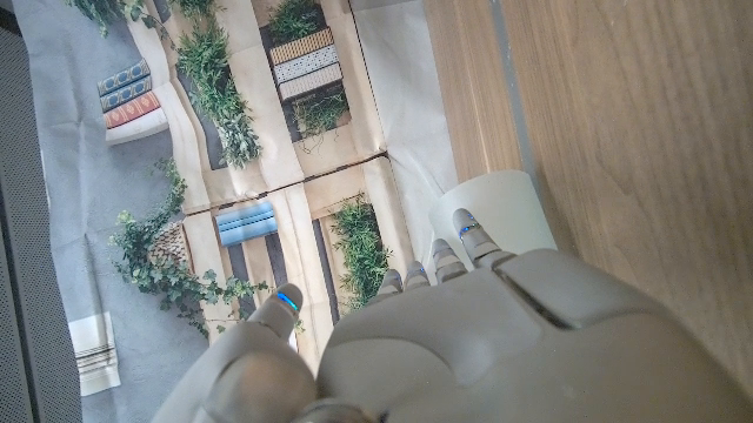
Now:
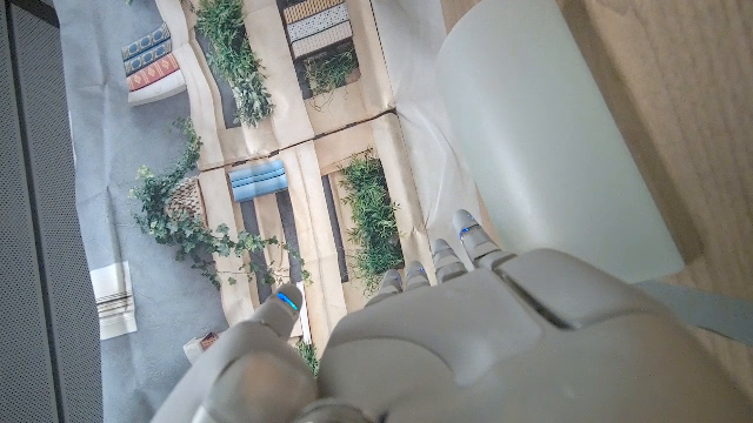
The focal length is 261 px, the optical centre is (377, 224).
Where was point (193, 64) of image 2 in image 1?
[175, 102]
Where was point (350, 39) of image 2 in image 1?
[339, 81]
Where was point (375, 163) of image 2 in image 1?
[367, 208]
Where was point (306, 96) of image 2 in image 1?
[295, 139]
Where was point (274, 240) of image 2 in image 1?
[264, 285]
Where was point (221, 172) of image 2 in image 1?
[207, 215]
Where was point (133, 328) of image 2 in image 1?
[116, 382]
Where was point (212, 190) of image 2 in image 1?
[198, 235]
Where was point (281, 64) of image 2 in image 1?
[269, 106]
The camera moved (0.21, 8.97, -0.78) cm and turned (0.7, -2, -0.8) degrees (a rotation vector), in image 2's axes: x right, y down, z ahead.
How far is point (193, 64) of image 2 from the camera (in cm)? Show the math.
In image 1: (175, 102)
Lens distortion: small, but non-square pixels can throw off triangulation
Depth ≈ 56.8 cm
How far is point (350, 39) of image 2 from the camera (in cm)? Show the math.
In image 1: (339, 81)
Lens distortion: small, but non-square pixels can throw off triangulation
Depth ≈ 51.9 cm
